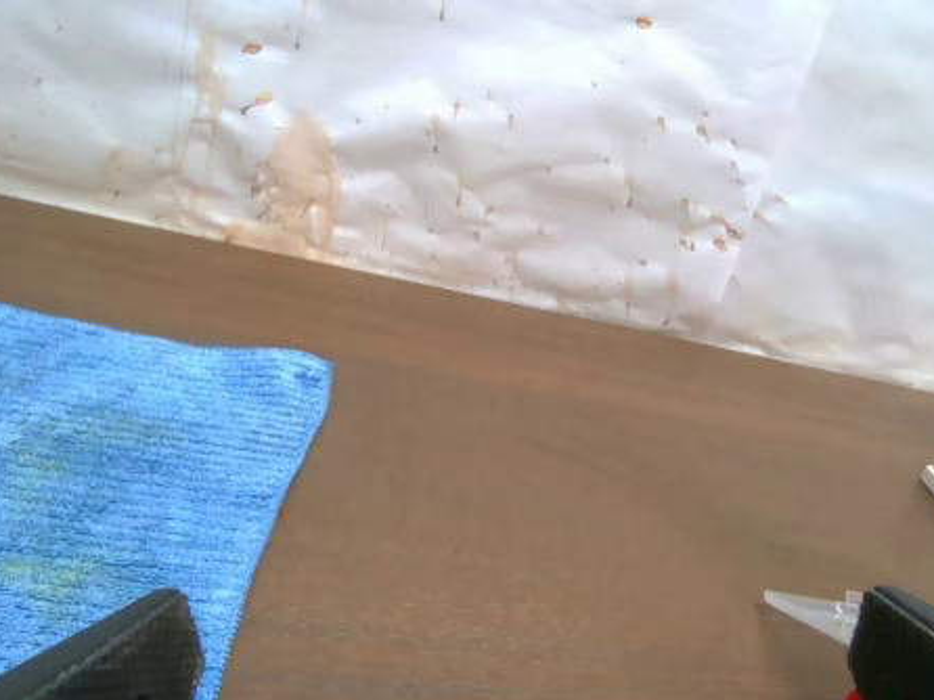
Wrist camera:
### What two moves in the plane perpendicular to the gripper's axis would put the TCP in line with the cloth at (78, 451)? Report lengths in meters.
Left by 0.22 m, down by 0.10 m.

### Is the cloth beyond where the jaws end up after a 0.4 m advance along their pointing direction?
No.

